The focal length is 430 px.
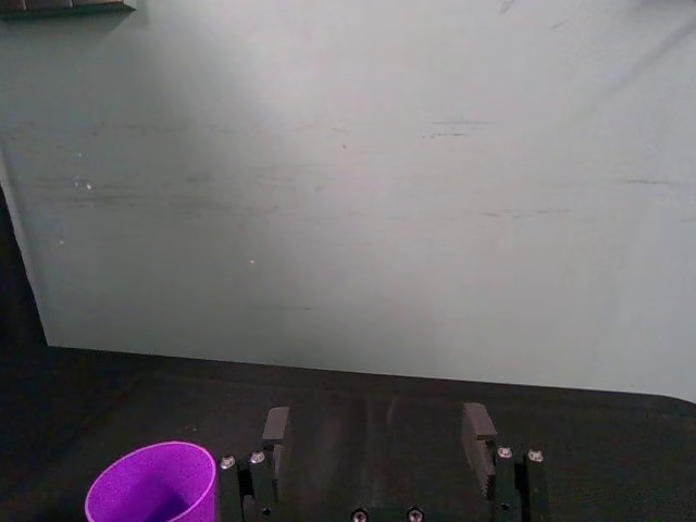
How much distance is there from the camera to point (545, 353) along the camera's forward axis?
75.8cm

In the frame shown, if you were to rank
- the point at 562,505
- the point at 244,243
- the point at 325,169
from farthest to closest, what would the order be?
1. the point at 244,243
2. the point at 325,169
3. the point at 562,505

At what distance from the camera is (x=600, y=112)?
636 millimetres

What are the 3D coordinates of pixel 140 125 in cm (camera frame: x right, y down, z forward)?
(-37.0, -24.3, 76.1)

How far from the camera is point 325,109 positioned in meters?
0.701

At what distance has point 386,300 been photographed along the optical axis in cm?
77.7

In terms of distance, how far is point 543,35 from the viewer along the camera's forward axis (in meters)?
0.620

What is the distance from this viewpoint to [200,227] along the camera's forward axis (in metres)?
0.795

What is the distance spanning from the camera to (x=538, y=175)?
26.57 inches

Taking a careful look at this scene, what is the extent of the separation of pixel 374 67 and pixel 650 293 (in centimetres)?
58.0

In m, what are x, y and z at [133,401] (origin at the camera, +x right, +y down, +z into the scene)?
(-0.219, 0.143, 0.434)

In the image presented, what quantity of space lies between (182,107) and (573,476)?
0.757 meters

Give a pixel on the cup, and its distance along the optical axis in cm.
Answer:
(153, 481), 24.8 cm

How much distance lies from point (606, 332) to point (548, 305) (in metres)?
0.110

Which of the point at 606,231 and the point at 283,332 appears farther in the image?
the point at 283,332

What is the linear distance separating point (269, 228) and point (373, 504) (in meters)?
0.544

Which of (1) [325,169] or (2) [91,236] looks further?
(2) [91,236]

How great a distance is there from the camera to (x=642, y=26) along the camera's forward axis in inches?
23.52
